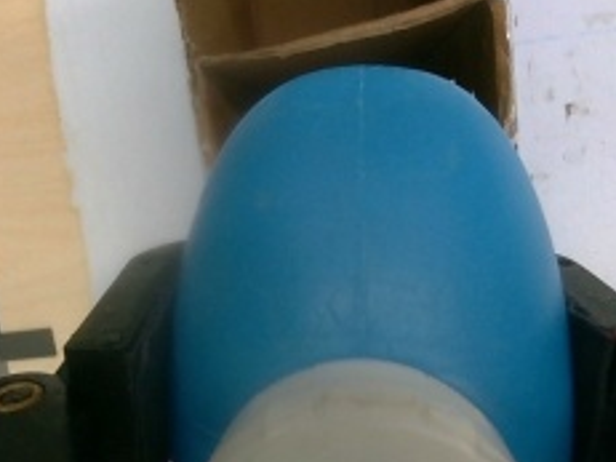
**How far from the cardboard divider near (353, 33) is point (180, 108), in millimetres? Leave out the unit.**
202

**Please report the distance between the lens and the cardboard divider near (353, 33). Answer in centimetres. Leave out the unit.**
18.1

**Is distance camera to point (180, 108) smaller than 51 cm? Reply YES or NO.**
YES

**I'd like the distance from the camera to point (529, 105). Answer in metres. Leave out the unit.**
0.332

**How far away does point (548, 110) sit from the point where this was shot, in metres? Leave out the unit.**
0.332

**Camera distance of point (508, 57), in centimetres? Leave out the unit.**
17.7

